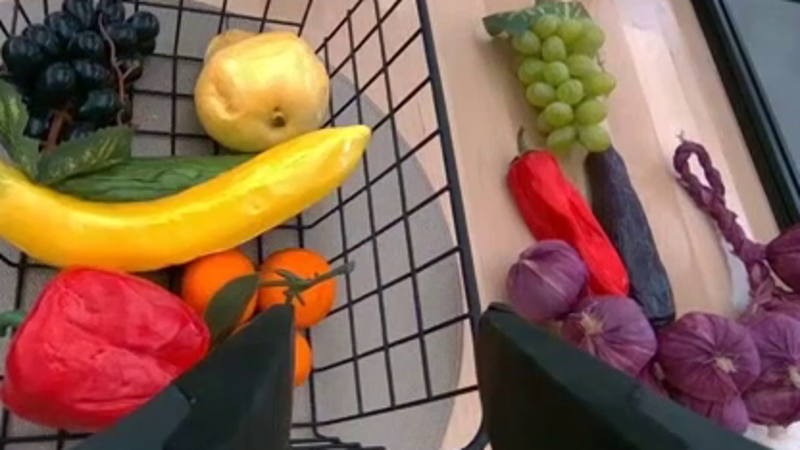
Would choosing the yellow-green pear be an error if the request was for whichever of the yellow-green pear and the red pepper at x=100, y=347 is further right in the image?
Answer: no
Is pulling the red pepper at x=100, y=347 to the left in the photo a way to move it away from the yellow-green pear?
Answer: yes
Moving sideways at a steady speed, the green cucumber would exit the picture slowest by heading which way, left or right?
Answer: right
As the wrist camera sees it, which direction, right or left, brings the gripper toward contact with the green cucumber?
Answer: left
